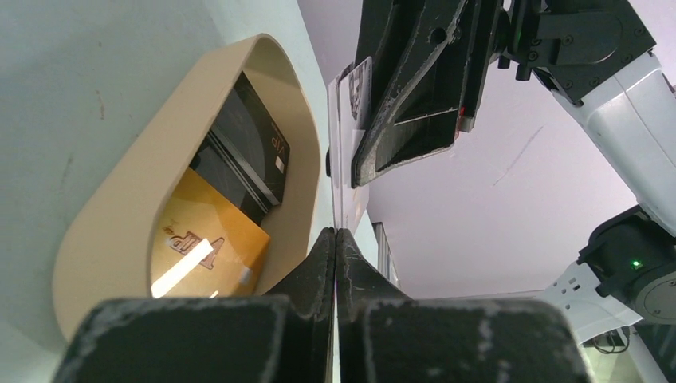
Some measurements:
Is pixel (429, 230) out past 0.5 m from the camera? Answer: Yes.
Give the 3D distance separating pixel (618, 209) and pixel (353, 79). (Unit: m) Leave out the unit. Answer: 0.713
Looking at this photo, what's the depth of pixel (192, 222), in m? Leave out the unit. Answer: 0.146
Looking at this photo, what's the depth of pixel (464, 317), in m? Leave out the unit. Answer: 0.032
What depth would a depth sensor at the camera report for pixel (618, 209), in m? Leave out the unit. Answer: 0.634
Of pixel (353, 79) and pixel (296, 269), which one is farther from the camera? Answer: pixel (353, 79)
